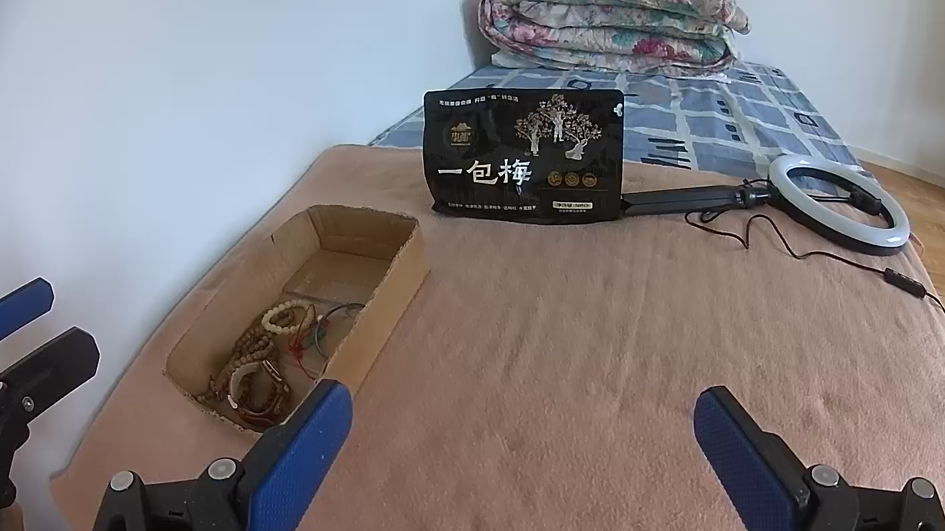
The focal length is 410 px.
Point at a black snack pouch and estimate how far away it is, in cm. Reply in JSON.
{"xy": [524, 154], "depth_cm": 47.0}
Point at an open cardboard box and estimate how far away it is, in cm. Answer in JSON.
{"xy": [394, 286], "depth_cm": 35.5}
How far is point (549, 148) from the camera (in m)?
0.46
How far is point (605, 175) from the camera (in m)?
0.45
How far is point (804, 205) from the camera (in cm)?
44.3
